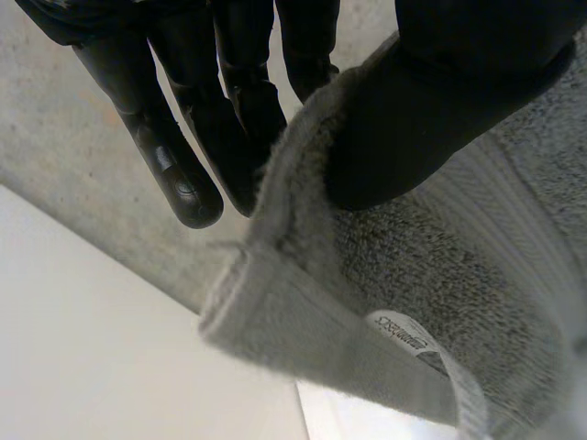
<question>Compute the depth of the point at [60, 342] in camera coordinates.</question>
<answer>around 0.496 meters</answer>
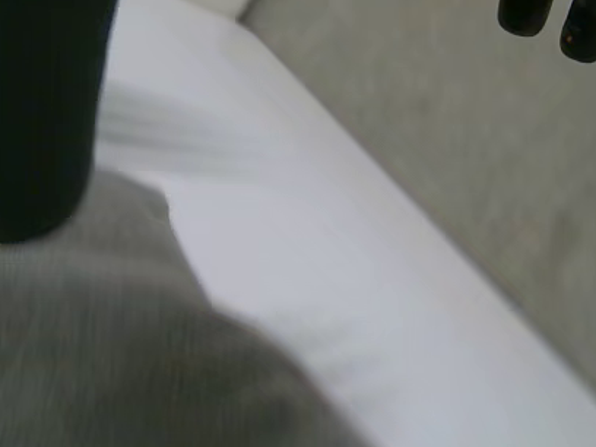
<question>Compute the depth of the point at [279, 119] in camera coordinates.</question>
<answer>around 0.674 meters</answer>
